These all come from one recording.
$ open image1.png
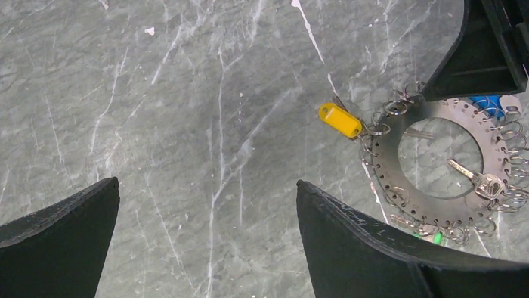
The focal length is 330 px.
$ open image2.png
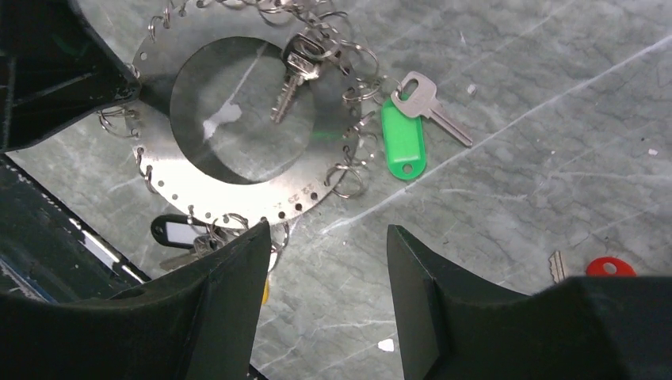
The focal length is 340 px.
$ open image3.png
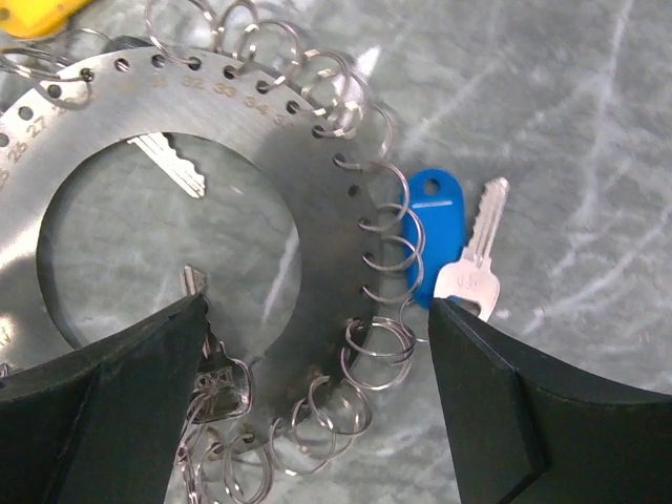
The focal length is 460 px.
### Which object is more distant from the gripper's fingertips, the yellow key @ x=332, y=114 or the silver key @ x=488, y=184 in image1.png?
The silver key

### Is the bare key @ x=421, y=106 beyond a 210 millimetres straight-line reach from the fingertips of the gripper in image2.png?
Nope

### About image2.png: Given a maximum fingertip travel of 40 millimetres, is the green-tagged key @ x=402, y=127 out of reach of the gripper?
Yep

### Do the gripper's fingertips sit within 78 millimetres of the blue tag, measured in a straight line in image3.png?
Yep

